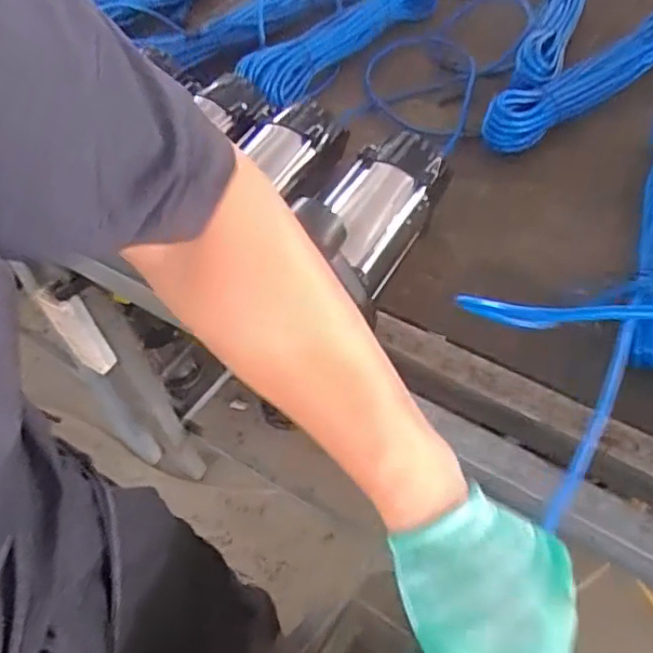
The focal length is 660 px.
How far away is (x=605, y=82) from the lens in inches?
31.81

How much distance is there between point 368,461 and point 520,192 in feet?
1.647

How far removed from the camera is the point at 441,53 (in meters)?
0.894

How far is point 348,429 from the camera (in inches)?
14.83

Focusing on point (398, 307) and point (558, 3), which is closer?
point (398, 307)

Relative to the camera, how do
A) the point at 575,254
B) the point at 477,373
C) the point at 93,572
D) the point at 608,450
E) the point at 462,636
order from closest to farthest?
the point at 462,636 → the point at 93,572 → the point at 608,450 → the point at 477,373 → the point at 575,254

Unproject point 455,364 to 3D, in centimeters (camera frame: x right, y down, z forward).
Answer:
(12.5, 3.7, 62.9)

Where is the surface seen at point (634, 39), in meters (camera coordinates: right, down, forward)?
(0.392, -0.366, 0.821)

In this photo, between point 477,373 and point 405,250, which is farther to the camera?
point 405,250

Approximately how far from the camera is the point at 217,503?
1.392m

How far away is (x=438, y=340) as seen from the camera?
0.650 metres

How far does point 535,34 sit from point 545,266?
1.124 feet

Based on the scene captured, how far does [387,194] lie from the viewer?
0.643 meters

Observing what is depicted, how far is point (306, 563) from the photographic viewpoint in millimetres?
1312

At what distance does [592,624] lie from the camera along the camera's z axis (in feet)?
3.842

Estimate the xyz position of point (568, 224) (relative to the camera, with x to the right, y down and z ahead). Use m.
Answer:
(0.283, -0.120, 0.758)

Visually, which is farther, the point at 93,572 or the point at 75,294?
the point at 75,294

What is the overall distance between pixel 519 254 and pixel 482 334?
0.127 m

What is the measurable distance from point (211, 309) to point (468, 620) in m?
0.218

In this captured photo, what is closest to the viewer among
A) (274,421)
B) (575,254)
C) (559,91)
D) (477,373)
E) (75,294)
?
(477,373)

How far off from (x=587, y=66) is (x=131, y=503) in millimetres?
715

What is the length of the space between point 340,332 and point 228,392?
1.191 meters

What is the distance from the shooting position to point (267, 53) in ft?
2.780
